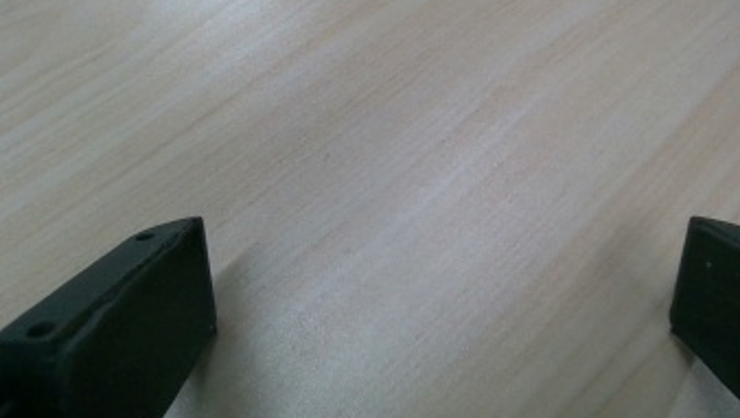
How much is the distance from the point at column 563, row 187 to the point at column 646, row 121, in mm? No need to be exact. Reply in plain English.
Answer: The Euclidean distance from the point at column 563, row 187 to the point at column 646, row 121 measures 36 mm.
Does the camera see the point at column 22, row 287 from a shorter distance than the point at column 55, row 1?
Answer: yes
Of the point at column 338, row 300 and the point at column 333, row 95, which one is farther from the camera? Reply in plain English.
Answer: In terms of distance to the camera, between the point at column 333, row 95 and the point at column 338, row 300 the larger belongs to the point at column 333, row 95.
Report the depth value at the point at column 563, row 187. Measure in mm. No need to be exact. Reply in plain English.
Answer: The estimated depth of the point at column 563, row 187 from the camera is 121 mm.
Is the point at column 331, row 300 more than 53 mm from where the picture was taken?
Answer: yes
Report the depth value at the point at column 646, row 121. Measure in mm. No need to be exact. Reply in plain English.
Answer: The camera depth at the point at column 646, row 121 is 131 mm.
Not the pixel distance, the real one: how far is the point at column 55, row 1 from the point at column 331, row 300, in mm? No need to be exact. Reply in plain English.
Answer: Measured in 3D, the distance from the point at column 55, row 1 to the point at column 331, row 300 is 148 mm.
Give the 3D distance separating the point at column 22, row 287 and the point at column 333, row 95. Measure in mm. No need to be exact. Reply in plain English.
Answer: The direct distance between the point at column 22, row 287 and the point at column 333, row 95 works out to 95 mm.
